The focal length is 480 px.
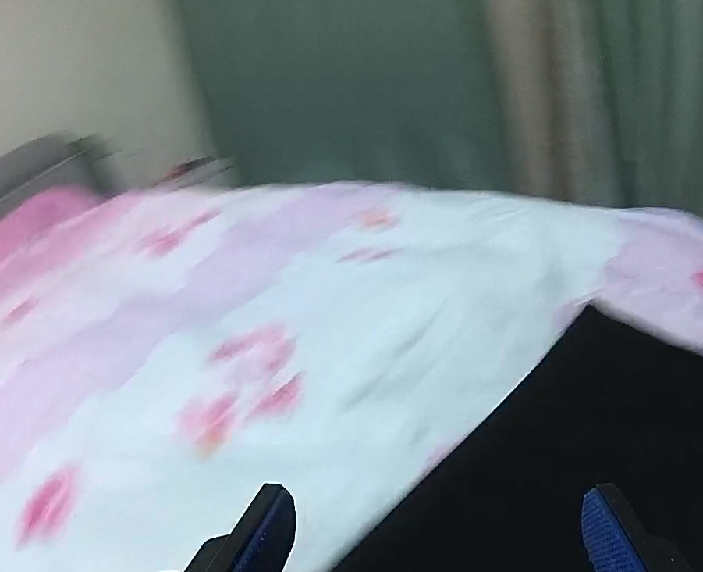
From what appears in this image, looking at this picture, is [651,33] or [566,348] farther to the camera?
[651,33]

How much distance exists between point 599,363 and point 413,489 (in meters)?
0.136

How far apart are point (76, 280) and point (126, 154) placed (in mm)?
1703

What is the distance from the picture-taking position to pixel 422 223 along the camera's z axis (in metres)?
0.469

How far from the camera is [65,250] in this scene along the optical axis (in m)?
0.806

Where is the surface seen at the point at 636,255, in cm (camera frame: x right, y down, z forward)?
(21.7, -3.0, 32.5)

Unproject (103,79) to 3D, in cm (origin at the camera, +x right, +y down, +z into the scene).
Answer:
(-118.0, -98.8, 187.9)

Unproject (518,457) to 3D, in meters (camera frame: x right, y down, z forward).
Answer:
(0.083, 0.085, 0.219)

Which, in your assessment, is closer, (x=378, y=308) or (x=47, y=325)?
(x=378, y=308)

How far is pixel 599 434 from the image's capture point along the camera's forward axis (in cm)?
21.7

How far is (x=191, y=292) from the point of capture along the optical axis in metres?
0.470

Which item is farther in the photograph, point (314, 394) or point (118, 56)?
point (118, 56)

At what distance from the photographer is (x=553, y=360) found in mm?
268

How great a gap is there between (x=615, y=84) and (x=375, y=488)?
1.152m

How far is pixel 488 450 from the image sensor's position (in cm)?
22.7

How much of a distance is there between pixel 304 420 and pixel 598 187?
1090mm

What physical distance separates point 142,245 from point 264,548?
60.6 centimetres

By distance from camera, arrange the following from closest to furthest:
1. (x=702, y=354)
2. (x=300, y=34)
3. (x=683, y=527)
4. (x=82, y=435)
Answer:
(x=683, y=527), (x=702, y=354), (x=82, y=435), (x=300, y=34)

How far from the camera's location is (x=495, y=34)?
1105 millimetres

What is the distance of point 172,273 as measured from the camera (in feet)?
1.697

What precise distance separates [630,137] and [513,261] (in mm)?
936

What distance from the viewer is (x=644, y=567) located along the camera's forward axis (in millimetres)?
63

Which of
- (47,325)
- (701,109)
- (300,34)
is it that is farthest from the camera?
(300,34)
